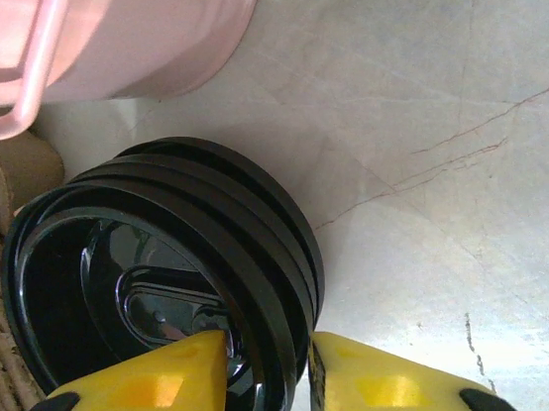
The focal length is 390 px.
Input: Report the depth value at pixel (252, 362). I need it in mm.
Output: 87 millimeters
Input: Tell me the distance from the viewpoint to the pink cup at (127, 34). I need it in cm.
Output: 8.6 centimeters
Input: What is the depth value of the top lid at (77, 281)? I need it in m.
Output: 0.126 meters
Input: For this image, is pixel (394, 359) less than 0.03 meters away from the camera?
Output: no
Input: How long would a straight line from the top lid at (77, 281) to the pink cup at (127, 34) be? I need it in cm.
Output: 8.2 centimeters
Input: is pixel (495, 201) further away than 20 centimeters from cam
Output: no
